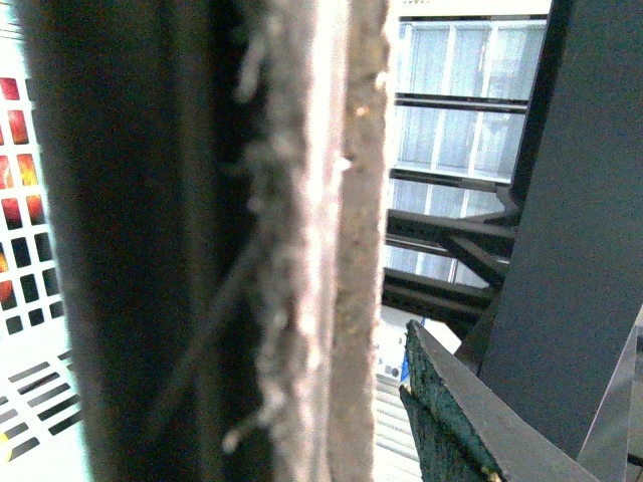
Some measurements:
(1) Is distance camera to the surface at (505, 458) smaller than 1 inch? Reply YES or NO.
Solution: NO
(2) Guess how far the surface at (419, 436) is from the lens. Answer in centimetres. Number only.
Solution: 8.5
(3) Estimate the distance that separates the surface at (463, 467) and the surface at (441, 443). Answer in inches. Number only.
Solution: 0.3
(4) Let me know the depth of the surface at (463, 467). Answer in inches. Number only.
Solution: 2.6
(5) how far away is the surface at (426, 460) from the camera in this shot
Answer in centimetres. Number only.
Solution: 8.1
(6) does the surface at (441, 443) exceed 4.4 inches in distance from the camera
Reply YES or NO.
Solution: NO
